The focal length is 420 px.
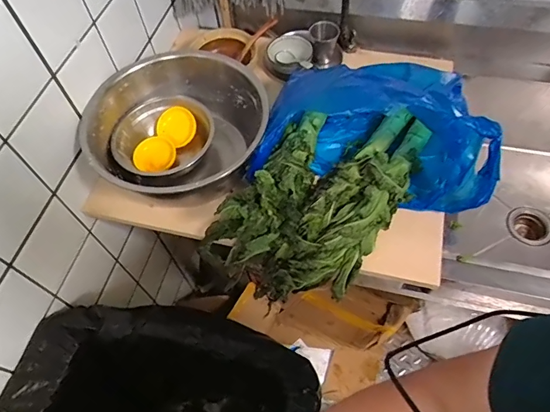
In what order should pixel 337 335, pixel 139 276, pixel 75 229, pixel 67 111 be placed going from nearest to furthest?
pixel 67 111 → pixel 75 229 → pixel 139 276 → pixel 337 335

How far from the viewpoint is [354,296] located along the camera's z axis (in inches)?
57.33

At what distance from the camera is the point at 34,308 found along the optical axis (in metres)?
0.789

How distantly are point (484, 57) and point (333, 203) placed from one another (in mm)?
599

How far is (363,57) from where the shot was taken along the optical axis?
105.6 cm

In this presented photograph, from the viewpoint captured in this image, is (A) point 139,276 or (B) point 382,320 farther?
(B) point 382,320

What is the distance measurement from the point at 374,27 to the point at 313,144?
15.21 inches

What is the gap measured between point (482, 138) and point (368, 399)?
0.444 m

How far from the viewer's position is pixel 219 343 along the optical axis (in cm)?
80.7

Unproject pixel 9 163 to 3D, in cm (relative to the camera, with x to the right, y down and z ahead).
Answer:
(-42.5, -6.8, 67.6)

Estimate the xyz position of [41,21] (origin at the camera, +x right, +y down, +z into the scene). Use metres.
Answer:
(-0.428, -0.337, 0.776)

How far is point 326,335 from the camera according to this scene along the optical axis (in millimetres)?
1310

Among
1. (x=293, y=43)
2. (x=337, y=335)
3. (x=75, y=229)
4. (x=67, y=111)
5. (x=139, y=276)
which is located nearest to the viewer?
(x=67, y=111)

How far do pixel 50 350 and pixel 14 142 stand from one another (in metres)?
0.376

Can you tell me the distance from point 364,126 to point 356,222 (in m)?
0.261

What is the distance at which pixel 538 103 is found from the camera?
1.037m

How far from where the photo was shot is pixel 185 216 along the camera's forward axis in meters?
0.861

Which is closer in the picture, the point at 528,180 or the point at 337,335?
the point at 528,180

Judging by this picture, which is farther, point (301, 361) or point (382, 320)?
point (382, 320)

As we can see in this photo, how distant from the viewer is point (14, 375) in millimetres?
769

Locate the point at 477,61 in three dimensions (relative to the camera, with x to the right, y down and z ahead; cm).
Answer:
(50.9, -36.5, 106.7)

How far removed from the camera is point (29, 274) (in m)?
0.762

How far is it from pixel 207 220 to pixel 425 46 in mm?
704
